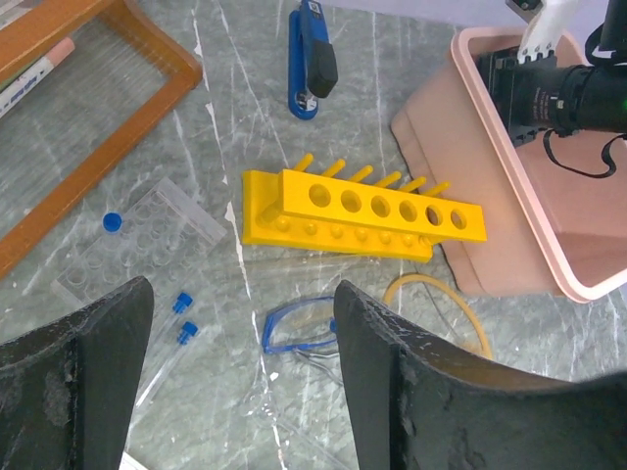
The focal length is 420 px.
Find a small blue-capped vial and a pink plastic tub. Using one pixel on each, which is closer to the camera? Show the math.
Small blue-capped vial: pixel (183, 303), depth ≈ 37.7 cm
Pink plastic tub: pixel (579, 229), depth ≈ 53.5 cm
Comparison: 37.7 < 53.5
Answer: small blue-capped vial
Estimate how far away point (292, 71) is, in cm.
50.2
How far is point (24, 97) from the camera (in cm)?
38.1
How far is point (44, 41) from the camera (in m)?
0.24
